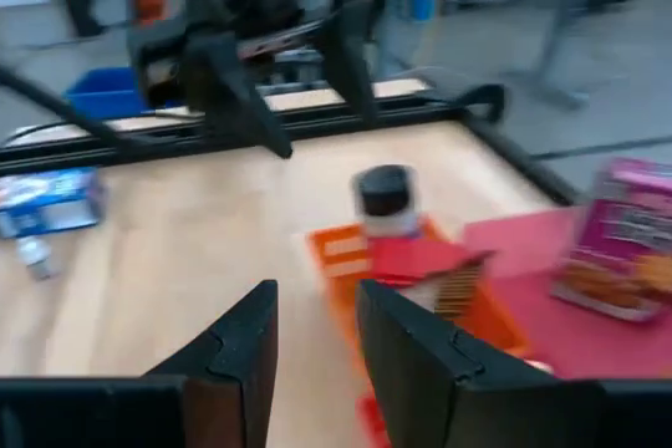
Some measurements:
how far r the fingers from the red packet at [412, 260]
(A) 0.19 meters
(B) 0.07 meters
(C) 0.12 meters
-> A
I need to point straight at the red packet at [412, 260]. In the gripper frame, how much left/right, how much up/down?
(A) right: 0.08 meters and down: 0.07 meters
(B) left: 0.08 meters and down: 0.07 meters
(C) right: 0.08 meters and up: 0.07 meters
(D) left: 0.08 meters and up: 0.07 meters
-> A
